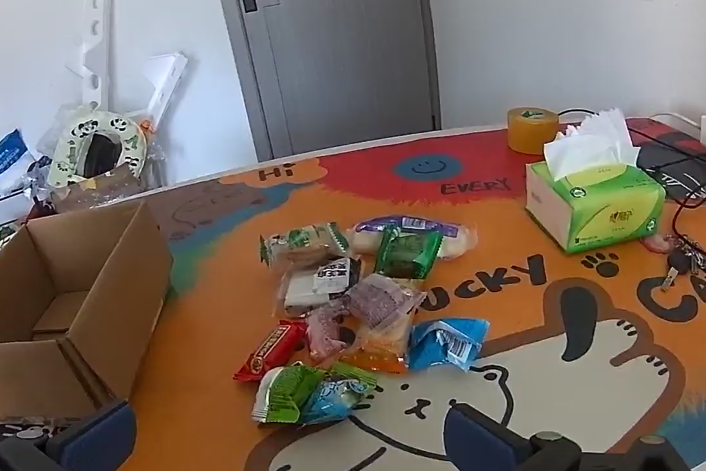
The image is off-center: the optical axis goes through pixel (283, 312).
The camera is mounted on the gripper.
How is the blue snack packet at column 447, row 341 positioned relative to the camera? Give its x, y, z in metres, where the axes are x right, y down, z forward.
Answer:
[0.115, 0.035, 0.332]
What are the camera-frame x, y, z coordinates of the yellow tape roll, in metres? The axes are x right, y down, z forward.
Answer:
[0.346, -0.232, 0.596]
